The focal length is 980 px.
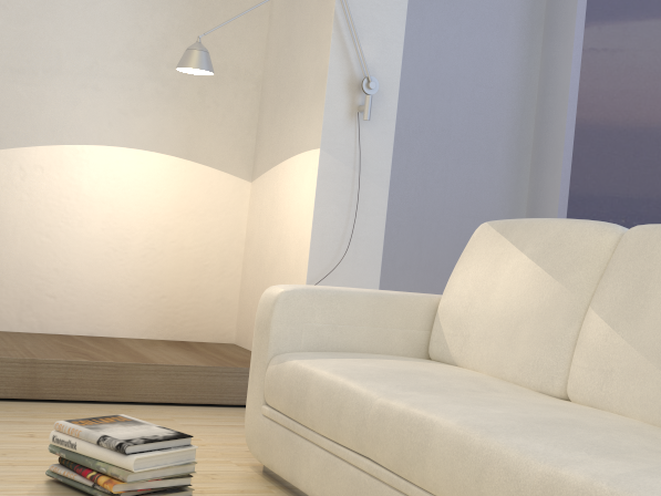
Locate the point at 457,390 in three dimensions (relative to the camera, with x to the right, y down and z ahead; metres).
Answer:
(0.32, 0.36, 2.56)

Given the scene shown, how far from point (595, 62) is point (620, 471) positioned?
28.5ft

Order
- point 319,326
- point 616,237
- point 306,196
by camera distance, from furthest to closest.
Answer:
point 306,196 > point 319,326 > point 616,237

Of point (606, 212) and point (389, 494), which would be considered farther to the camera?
point (606, 212)

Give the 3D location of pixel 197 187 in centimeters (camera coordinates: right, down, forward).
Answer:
(-63, -28, 460)

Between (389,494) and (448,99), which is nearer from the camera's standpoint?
(389,494)

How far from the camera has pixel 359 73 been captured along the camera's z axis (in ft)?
13.6

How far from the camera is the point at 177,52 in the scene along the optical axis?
4.51 meters

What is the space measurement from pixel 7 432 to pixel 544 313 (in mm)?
1705

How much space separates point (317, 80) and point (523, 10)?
10.4ft

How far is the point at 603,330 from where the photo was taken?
257 centimetres

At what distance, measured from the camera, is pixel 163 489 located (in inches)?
102

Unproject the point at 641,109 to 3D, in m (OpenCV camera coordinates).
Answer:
(3.02, -1.36, 9.74)

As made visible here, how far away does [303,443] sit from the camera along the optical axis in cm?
274

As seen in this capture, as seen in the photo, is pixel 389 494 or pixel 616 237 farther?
pixel 616 237

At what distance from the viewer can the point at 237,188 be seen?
469cm

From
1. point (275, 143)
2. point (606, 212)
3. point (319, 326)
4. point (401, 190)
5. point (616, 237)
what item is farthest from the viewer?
point (606, 212)

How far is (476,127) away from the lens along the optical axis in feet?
22.1

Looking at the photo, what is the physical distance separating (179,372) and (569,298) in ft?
5.65

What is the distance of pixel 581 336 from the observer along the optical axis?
2648mm

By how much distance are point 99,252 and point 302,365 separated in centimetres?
190

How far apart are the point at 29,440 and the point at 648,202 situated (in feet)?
25.7

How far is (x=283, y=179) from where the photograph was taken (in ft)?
14.4
